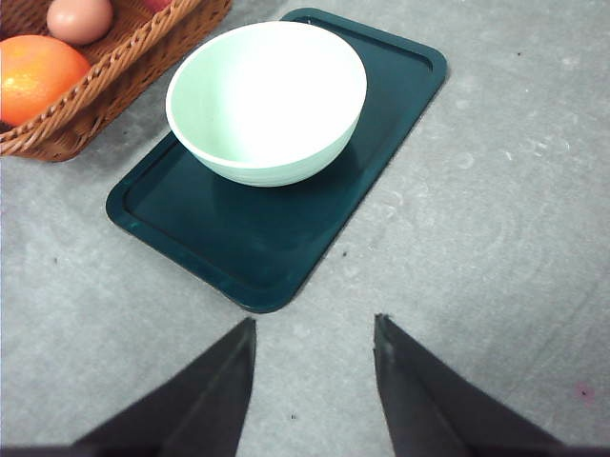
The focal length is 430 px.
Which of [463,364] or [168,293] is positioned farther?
[168,293]

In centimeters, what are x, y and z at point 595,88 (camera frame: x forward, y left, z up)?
(34.7, -22.7, 11.2)

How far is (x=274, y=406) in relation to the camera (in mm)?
252

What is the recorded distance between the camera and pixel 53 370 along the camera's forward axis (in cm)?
27.2

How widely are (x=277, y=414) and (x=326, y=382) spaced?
0.033m

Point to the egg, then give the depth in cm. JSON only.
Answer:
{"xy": [79, 19], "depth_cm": 38.5}

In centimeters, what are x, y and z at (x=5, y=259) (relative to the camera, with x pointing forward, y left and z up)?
(31.4, 22.4, -2.3)

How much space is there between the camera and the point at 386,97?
0.355 m

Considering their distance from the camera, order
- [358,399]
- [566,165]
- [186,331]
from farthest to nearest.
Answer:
1. [566,165]
2. [186,331]
3. [358,399]

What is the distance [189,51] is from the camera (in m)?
0.406

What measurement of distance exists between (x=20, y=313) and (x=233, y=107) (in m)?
0.208

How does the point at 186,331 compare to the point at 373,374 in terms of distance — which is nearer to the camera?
the point at 373,374

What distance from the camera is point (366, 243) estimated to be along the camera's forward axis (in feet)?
0.975

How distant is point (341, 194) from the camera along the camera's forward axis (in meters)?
0.313

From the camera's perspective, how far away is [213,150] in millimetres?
310

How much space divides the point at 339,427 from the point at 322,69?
245 mm

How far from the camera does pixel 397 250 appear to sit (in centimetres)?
29.3

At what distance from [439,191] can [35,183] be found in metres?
0.315
